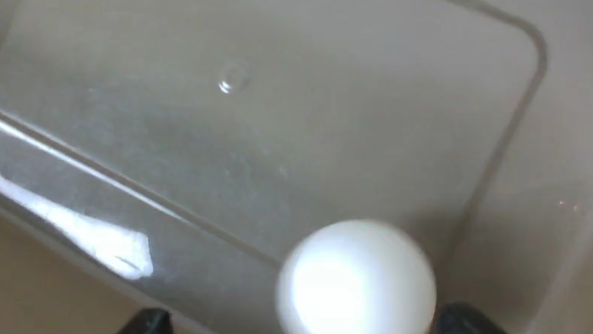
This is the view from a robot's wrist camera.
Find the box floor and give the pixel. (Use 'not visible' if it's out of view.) [265, 84]
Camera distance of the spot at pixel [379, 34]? approximately 217 mm
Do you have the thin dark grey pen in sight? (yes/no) no
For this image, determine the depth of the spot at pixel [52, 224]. approximately 243 mm
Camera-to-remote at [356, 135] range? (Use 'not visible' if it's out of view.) not visible
